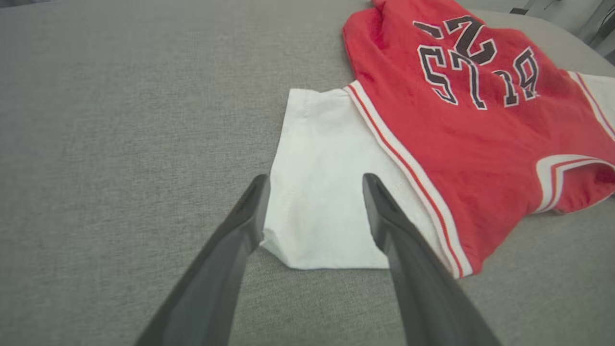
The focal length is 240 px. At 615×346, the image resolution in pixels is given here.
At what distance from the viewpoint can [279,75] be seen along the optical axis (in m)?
0.210

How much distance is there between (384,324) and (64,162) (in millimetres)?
222

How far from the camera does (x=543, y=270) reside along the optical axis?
0.527 feet

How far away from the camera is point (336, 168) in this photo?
0.169 meters

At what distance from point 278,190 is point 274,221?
0.069 feet

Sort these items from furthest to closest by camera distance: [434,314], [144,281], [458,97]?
[458,97] > [144,281] > [434,314]

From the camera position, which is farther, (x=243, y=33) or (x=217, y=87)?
(x=243, y=33)

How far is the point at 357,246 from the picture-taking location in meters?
0.146

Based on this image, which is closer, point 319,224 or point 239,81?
point 319,224

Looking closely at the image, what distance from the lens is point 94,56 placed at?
0.197 metres

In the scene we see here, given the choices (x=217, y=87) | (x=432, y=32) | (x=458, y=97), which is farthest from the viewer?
(x=432, y=32)

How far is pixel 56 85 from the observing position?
0.176 m

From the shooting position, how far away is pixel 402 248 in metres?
0.070

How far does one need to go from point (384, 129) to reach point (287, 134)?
0.078 m

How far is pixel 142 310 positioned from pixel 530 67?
394 millimetres

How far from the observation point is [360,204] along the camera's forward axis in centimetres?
15.9

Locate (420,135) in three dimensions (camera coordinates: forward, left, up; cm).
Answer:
(19.2, -9.3, 2.4)

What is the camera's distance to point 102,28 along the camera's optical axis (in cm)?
22.1

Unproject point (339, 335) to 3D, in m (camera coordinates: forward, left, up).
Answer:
(0.126, -0.018, -0.093)

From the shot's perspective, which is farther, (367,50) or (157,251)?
(367,50)

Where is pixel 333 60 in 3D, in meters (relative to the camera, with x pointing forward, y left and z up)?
(0.233, -0.027, 0.104)

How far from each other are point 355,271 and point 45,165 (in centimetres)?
20.8

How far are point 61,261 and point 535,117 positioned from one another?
1.262 ft
